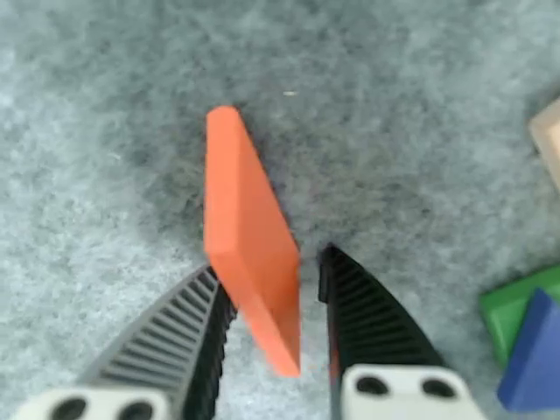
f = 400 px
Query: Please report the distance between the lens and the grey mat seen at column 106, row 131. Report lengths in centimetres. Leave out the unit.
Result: 10
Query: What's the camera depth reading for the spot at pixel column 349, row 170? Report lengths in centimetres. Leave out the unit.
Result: 11
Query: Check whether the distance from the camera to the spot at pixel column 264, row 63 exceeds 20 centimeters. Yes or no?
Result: no
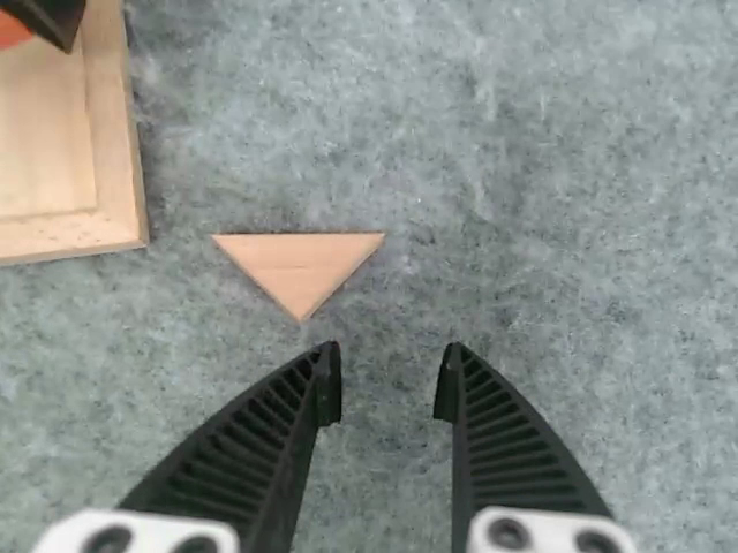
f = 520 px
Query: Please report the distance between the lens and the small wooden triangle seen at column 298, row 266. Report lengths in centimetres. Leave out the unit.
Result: 15
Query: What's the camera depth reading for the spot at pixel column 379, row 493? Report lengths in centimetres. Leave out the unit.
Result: 15
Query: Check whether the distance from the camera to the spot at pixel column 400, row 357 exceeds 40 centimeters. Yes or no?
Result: no
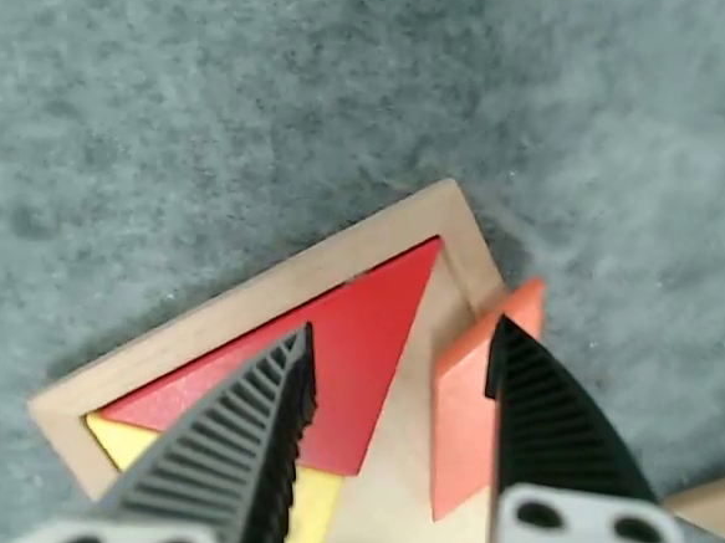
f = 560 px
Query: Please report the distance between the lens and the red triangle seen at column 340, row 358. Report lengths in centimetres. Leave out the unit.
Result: 14
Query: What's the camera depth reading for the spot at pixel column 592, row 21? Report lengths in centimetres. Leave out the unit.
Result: 12
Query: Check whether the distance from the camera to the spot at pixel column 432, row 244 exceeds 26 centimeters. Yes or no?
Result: no
